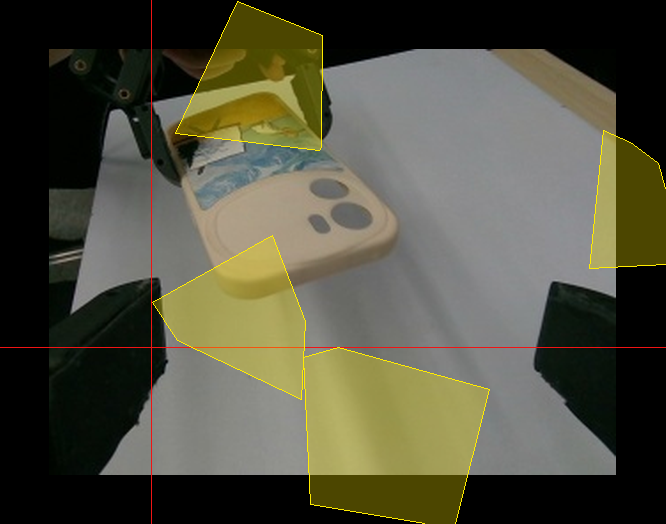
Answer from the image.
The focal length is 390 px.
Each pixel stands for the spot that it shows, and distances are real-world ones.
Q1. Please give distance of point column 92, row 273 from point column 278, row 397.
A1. Roughly 208 millimetres in a straight line.

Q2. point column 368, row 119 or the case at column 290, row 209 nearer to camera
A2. The case at column 290, row 209 is the nearer one.

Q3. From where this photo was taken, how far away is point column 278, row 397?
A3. Looks like 242 millimetres.

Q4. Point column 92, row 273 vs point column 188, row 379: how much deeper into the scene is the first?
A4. 69 millimetres behind.

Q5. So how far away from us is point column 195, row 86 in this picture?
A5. That's 545 millimetres.

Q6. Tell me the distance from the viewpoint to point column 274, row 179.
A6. 178 millimetres, roughly.

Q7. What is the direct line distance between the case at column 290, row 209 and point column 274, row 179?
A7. About 24 millimetres, straight-line.

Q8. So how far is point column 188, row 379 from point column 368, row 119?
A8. About 324 millimetres apart.

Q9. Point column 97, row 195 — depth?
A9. 394 millimetres.

